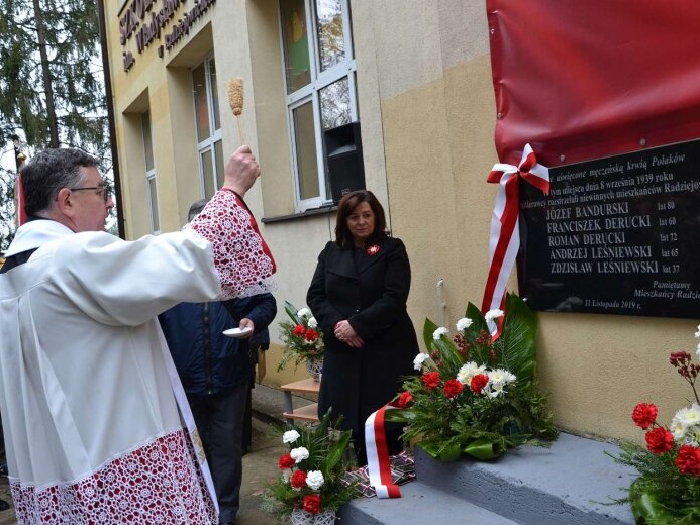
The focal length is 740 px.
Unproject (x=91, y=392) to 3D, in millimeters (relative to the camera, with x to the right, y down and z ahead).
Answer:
(-695, 349, 1993)

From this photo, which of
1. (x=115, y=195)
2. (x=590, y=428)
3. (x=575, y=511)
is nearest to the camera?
(x=575, y=511)

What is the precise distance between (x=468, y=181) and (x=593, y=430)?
58.0 inches

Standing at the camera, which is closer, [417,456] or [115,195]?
[417,456]

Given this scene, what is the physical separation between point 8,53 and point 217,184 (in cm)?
1165

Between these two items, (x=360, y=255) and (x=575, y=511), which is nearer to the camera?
(x=575, y=511)

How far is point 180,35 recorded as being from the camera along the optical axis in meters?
9.12

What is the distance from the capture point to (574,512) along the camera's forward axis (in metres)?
2.85

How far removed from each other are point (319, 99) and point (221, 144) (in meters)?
2.83

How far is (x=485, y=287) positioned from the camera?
3921 millimetres

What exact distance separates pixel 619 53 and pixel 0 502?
486cm

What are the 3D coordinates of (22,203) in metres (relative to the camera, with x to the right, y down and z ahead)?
(-0.94, -0.17, 2.14)

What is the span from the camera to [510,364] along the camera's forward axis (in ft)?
12.0

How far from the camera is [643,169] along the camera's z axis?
120 inches

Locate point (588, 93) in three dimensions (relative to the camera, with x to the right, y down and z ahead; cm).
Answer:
(106, -75, 326)

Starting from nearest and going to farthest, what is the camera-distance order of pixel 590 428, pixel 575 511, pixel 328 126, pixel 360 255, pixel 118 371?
pixel 118 371
pixel 575 511
pixel 590 428
pixel 360 255
pixel 328 126

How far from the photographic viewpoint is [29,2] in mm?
18907

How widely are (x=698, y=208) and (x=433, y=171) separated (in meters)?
1.82

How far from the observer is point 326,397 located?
166 inches

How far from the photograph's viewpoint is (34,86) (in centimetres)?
1843

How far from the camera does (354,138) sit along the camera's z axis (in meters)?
5.27

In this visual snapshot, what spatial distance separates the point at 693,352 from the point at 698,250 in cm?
42

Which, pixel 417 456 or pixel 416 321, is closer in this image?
pixel 417 456
